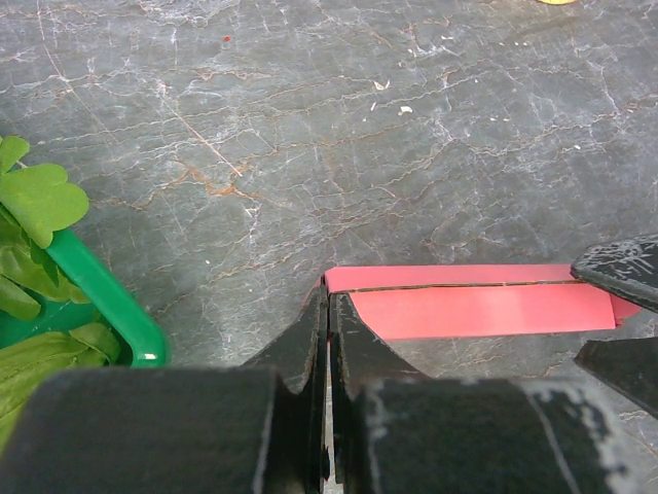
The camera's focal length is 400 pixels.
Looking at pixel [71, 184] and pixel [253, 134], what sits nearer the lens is pixel [71, 184].
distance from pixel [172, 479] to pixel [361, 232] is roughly 8.7 in
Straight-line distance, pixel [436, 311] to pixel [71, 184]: 6.2 in.
